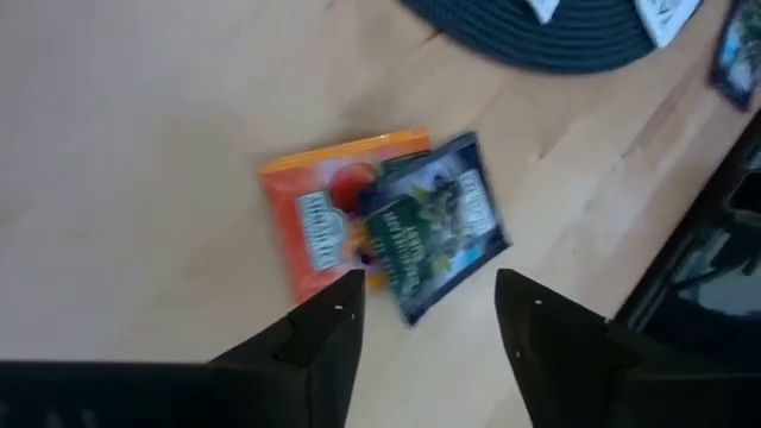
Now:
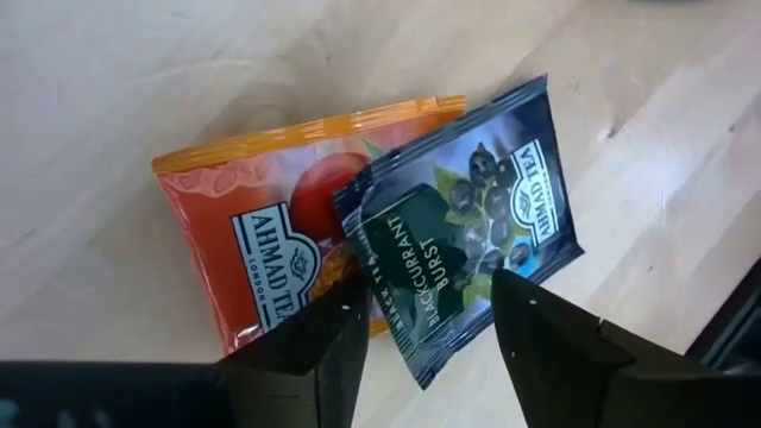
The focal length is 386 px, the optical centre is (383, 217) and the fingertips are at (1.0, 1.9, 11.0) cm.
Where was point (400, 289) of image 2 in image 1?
[393, 258]
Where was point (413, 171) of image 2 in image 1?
[399, 185]
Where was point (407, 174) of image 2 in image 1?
[396, 187]
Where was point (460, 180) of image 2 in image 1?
[428, 191]
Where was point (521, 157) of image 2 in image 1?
[464, 179]
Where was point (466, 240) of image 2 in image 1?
[432, 230]
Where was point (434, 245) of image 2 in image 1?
[415, 231]
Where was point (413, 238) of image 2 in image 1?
[401, 226]
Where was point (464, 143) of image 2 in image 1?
[429, 169]
